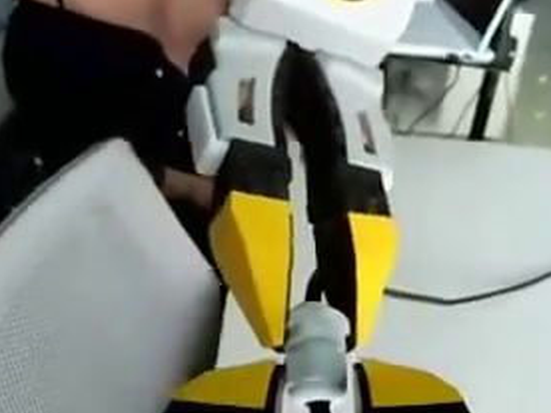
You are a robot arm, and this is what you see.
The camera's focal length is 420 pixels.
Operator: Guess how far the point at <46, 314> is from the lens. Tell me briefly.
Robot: Around 26.2 cm.
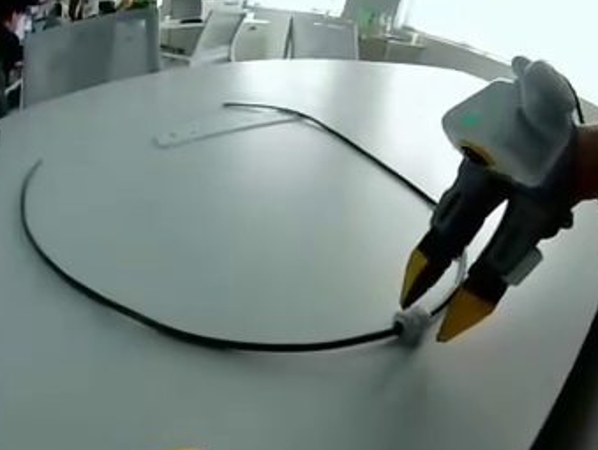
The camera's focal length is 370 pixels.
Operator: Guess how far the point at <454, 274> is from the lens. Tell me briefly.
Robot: Around 34.0 cm.
